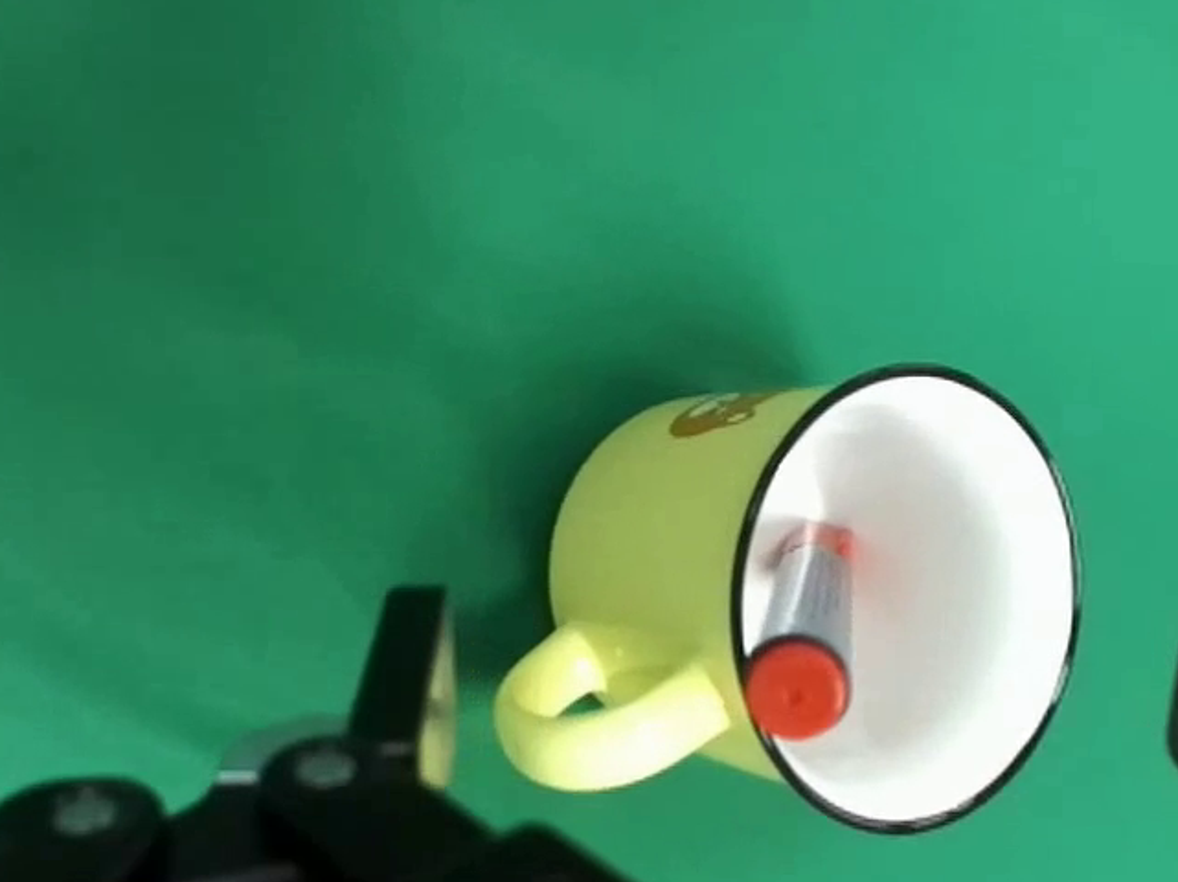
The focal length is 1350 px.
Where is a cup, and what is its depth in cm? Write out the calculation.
Position in the image: (894, 456)
Endpoints: (552, 552), (1077, 621)
Size in the image = √((1077 - 552)² + (621 - 552)²) = 530 px
True size ≈ 11.9 cm
Distance = focal length · true size / size in the image = 1350 · 11.9 / 530 = 30.3 cm
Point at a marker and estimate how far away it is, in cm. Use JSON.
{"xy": [794, 677], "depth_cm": 23.0}
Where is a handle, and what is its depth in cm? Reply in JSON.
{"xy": [590, 750], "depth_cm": 25.7}
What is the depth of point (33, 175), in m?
0.264
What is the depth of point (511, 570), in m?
0.322
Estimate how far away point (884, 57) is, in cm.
37.5
